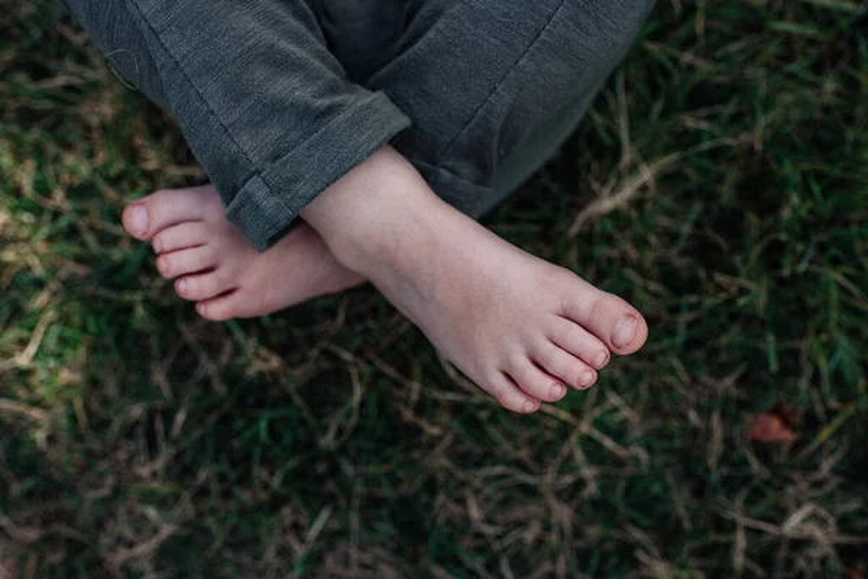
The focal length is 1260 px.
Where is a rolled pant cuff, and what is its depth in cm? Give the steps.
Pixel: (313, 168)
Edge pixels: (237, 227), (394, 104)
Apparent size = sqrt((394 - 237)**2 + (227 - 104)**2) = 199 px
True size ~ 9.5 cm
Distance from the camera = focal length * true size / apparent size = 1260 * 9.5 / 199 = 60.2 cm
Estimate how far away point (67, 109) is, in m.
0.782
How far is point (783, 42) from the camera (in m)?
0.764
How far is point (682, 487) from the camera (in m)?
0.769
